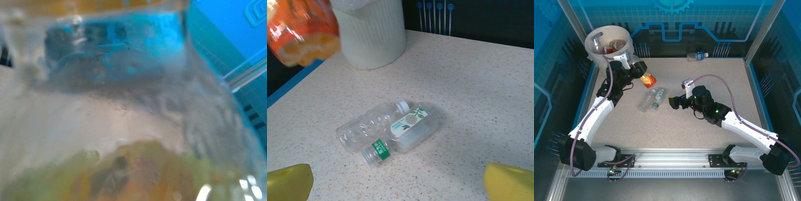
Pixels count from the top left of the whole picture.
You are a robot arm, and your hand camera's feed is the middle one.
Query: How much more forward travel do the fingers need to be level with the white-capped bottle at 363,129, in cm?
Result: 22.2
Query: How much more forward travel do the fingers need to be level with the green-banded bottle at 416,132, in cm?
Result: 20.7
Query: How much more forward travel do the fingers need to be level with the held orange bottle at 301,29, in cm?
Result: 8.0
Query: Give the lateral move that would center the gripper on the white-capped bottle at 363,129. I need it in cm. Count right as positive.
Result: -6.5
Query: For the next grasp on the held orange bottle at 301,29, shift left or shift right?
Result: left
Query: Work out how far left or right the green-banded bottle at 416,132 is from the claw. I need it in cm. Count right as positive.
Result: 4.0
